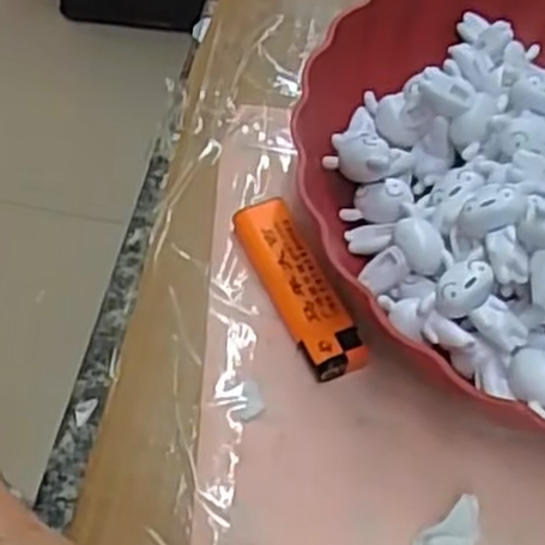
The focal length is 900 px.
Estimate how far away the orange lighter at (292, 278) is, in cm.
35.7
